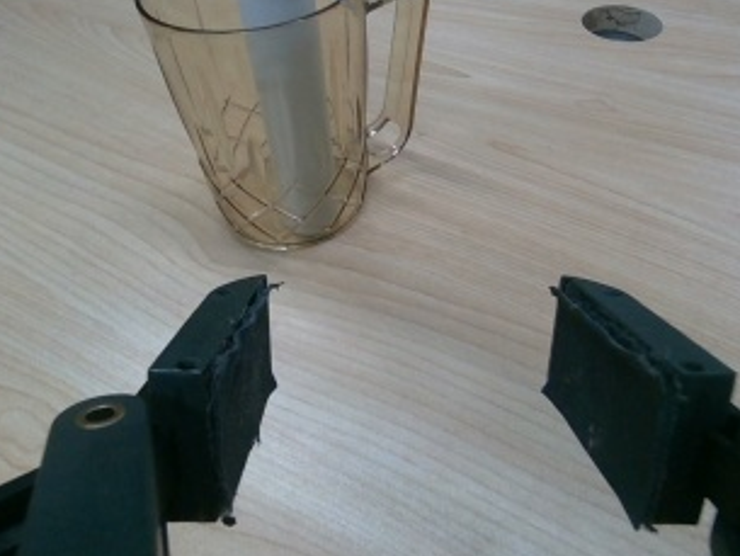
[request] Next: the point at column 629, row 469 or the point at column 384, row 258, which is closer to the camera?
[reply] The point at column 629, row 469.
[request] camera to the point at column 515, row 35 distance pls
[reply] 34.0 centimetres.
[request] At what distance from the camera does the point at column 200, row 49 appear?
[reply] 15.7 centimetres.
